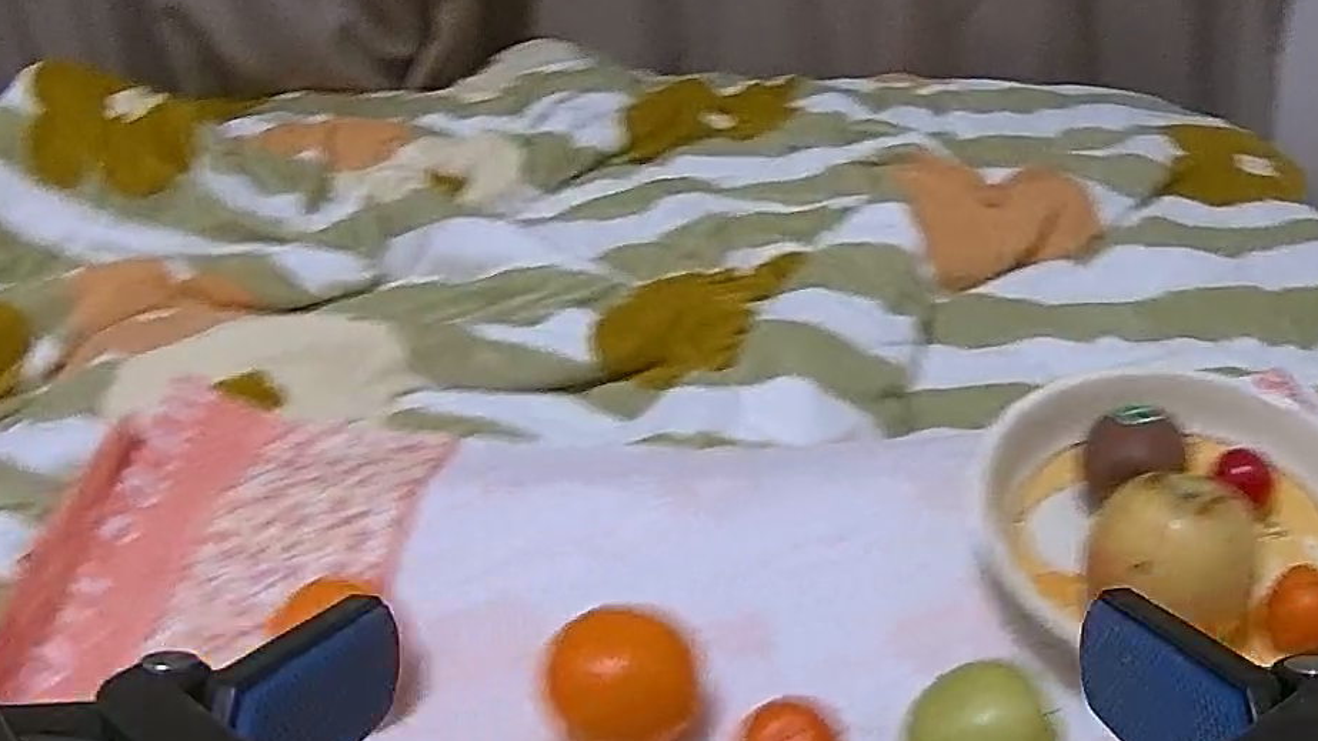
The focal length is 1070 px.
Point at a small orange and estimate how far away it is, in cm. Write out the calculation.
Position in the image: (621, 671)
Opposite edges: (550, 705), (693, 658)
Size in the image = sqrt((693 - 550)^2 + (705 - 658)^2) = 151 px
Physical size: about 5.3 cm
Distance = focal length * physical size / size in the image = 1070 * 5.3 / 151 = 37.6 cm
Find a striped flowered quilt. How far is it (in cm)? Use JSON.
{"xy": [559, 246], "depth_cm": 105.1}
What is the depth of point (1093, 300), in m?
0.961
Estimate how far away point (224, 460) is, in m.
0.528
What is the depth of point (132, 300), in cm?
93.7
